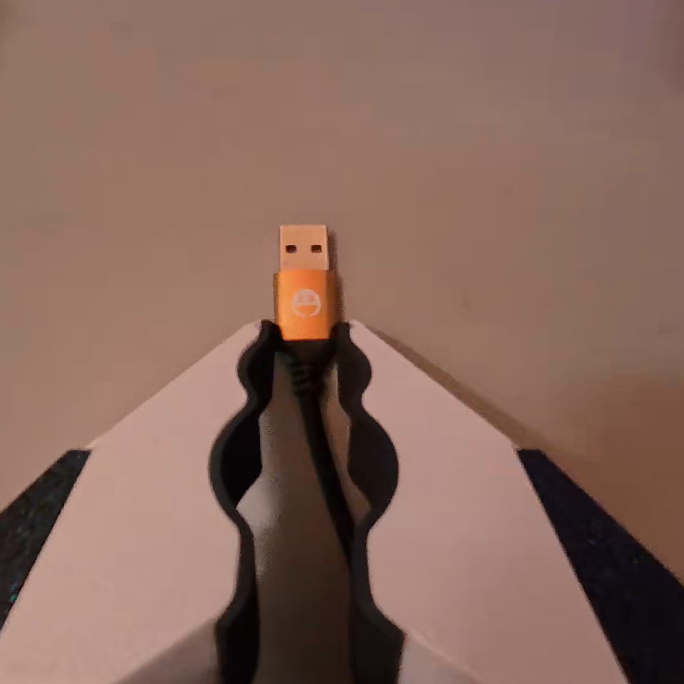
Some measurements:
If you stretched a string from the surface at (346, 194) straight to the surface at (683, 674), how long would it be? Tell me briefly.
The distance from the surface at (346, 194) to the surface at (683, 674) is 127 mm.
What's the depth to the surface at (346, 194)? Tell me briefly.
In camera coordinates, the surface at (346, 194) has a depth of 165 mm.
The surface at (178, 133) — depth? Tell me briefly.
From where the picture was taken, the surface at (178, 133) is about 175 mm away.
How far away does the surface at (434, 332) sit from the point where this was shot? Tell me briefly.
Relative to the camera, the surface at (434, 332) sits at a depth of 154 mm.
